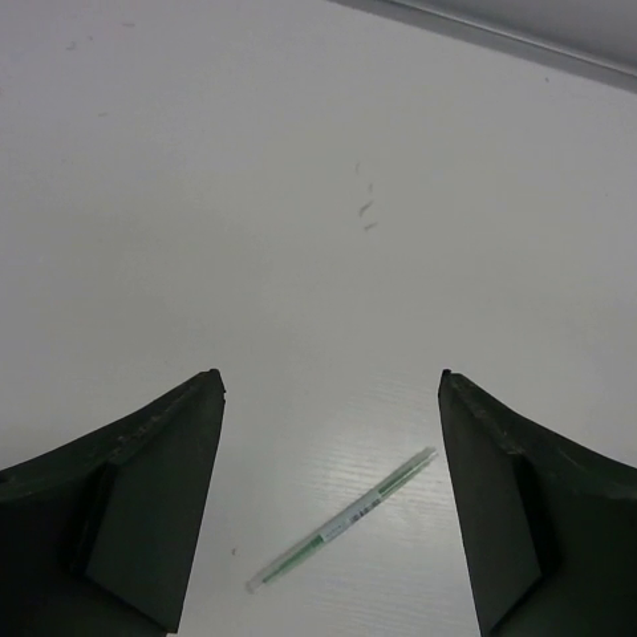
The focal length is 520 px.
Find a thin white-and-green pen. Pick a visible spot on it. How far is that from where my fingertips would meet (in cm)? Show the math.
Where the fingertips would meet: at (329, 384), depth ≈ 14.9 cm
Thin white-and-green pen: at (343, 518), depth ≈ 34.7 cm
Ahead = object depth - fingertip depth = 34.7 - 14.9 = 19.8 cm
Right of the fingertips ≈ 0.0 cm
Down from the fingertips ≈ 11.5 cm
Straight-line distance = √(ahead² + right² + down²) = √(19.8² + 0.0² + 11.5²) = 22.9 cm
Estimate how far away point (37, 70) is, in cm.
41.1
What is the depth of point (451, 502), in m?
0.365
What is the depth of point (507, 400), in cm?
39.8
